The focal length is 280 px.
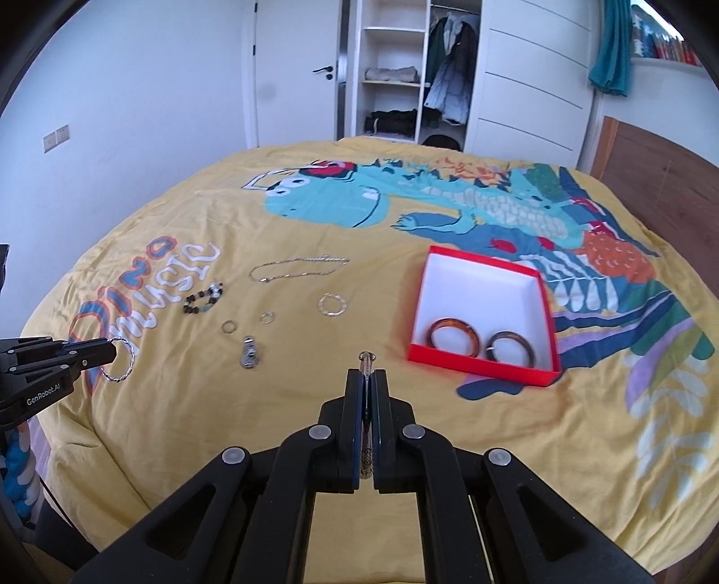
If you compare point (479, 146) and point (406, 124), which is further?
point (406, 124)

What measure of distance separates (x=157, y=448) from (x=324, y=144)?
4.158 ft

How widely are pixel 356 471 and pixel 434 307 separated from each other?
356 mm

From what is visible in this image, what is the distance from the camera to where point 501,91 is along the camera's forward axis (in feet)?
3.419

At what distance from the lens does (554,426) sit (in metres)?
0.262

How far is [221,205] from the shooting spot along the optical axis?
635 mm

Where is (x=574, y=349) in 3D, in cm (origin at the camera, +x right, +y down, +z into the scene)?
(32.6, 6.8, 34.0)

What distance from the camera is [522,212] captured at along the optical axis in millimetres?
676

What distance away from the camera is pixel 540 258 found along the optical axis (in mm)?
512

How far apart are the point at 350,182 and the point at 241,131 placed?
202.2 centimetres

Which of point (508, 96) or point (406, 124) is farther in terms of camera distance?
point (406, 124)

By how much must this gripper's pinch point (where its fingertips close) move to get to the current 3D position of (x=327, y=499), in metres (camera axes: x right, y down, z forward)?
(-0.038, 0.148, 0.087)

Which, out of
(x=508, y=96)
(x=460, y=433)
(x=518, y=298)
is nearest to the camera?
(x=460, y=433)

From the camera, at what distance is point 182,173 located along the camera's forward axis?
59.51 inches

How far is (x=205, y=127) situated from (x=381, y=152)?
62.59 inches

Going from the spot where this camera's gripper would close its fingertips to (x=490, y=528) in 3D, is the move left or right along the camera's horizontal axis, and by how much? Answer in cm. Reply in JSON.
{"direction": "right", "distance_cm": 3.1}

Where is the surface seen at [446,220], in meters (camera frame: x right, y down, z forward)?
(0.186, -0.197, 0.597)

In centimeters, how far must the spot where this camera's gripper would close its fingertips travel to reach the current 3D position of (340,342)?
23.1

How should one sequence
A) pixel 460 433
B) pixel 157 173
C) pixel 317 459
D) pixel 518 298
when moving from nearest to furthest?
pixel 317 459, pixel 460 433, pixel 518 298, pixel 157 173

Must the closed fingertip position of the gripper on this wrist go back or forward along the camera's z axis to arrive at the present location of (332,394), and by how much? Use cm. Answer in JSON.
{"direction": "forward", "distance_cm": 17.4}

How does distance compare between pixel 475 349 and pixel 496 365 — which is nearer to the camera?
pixel 496 365

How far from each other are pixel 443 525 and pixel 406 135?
6.017 feet

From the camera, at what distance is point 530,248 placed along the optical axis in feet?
1.756

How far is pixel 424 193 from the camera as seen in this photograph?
0.708 m

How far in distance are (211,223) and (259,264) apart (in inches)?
9.37

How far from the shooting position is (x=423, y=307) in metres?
0.404

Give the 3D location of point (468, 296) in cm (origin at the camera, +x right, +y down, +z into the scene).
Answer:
(16.5, -1.6, 42.4)
